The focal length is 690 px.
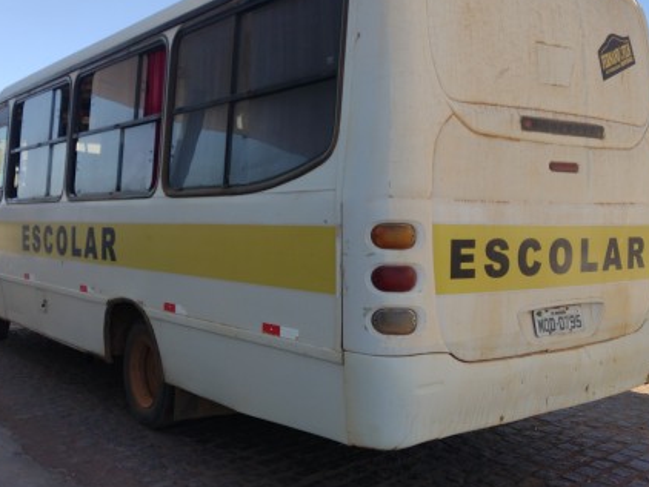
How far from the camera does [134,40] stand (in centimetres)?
487

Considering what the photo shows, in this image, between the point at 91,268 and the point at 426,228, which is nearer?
the point at 426,228

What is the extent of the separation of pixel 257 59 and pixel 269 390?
1774 mm

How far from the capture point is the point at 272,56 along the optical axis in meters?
3.65

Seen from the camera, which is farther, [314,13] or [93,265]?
[93,265]

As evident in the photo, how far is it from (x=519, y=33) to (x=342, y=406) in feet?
6.72

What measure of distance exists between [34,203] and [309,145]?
4.07 m

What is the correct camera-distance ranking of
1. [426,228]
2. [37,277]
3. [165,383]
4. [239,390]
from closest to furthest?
1. [426,228]
2. [239,390]
3. [165,383]
4. [37,277]

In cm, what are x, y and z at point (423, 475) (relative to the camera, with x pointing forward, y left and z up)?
(419, -60, -140)

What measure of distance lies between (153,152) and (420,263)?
7.66 feet

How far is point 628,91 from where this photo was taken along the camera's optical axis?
405cm

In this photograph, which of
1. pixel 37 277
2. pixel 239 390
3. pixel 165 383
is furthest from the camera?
pixel 37 277

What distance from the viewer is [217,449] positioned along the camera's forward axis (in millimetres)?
4643

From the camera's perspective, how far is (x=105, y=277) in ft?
16.8

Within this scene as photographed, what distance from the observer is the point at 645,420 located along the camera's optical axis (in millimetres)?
5381

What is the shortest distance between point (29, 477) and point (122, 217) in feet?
5.82

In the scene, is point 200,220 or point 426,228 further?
point 200,220

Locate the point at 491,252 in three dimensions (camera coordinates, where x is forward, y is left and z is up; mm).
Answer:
(3307, -799, -43)

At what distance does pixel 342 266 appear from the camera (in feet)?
10.1

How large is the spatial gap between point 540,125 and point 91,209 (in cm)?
344

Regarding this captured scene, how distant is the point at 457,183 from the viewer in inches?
125

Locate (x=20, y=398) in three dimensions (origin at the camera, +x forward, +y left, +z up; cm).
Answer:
(587, 257, -131)

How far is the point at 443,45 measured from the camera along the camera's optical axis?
10.4 feet
